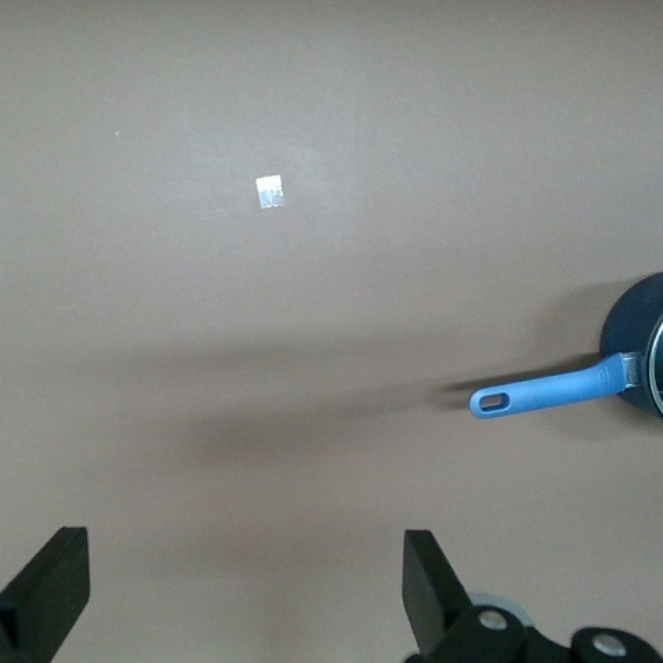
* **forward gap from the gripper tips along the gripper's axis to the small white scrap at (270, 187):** 15.6 in
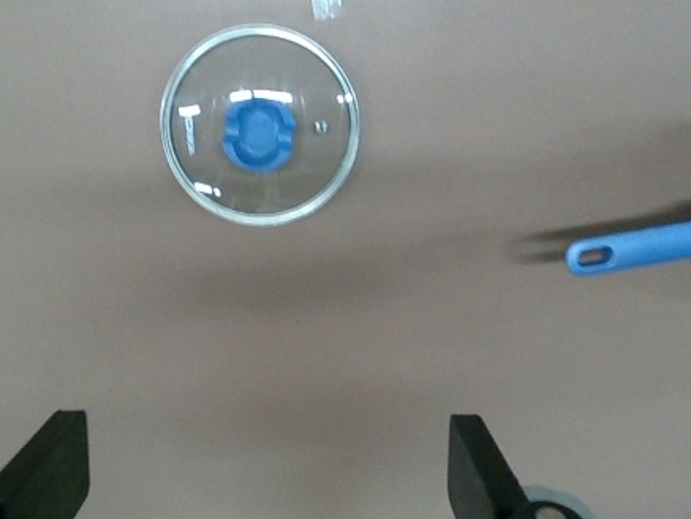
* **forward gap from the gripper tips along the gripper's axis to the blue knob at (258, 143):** 13.3 in
